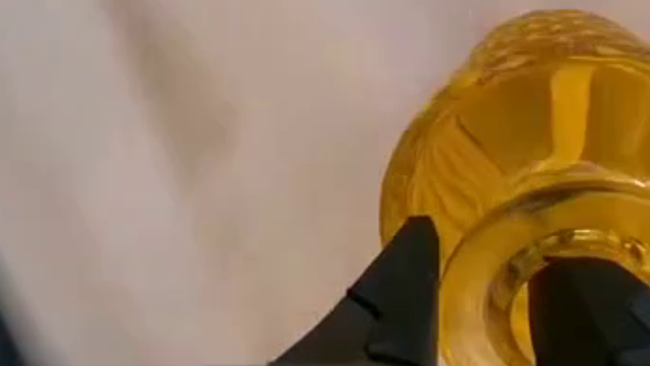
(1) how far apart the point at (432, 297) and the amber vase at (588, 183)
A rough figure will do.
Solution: Straight line: 3 cm.
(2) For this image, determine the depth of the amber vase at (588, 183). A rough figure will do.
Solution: The depth is 8 cm.
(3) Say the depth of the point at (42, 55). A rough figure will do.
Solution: Approximately 23 cm.
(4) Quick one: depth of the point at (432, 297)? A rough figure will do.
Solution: Estimated at 7 cm.
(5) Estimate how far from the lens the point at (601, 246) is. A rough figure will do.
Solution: 8 cm, roughly.
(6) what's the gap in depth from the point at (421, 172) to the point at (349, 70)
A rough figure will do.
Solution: About 8 cm further away.
